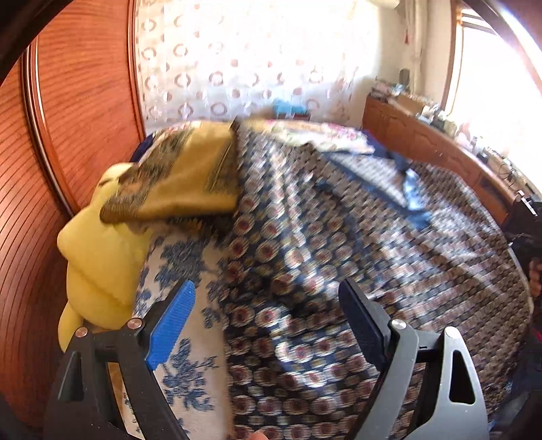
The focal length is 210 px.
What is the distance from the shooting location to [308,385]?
0.110 m

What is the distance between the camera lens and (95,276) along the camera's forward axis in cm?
23.7

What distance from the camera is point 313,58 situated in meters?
1.501

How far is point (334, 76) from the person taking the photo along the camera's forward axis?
163.7 centimetres

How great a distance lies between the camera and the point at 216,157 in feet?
0.744

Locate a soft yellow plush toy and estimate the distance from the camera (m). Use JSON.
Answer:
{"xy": [98, 257], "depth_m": 0.248}

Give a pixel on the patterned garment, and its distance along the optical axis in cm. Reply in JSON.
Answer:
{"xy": [339, 244], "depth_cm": 21.3}

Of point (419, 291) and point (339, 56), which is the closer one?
point (419, 291)

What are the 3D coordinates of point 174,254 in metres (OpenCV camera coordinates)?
(-0.091, 0.026, 0.196)

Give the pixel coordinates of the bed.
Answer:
[183, 338]

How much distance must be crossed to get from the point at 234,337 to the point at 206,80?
2109mm

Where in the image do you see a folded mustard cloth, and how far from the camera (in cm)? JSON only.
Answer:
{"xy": [183, 179], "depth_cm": 20.3}

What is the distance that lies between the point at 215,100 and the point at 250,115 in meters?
0.393

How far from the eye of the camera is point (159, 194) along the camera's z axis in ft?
0.623

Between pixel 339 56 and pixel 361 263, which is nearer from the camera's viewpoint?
pixel 361 263

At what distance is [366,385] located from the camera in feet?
0.352

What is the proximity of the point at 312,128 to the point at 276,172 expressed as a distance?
1.266 metres

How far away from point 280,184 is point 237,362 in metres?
0.167

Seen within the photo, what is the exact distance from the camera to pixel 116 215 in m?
0.181

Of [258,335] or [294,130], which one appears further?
[294,130]

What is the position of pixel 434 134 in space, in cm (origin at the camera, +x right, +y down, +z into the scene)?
(136.4, -75.4, 115.0)
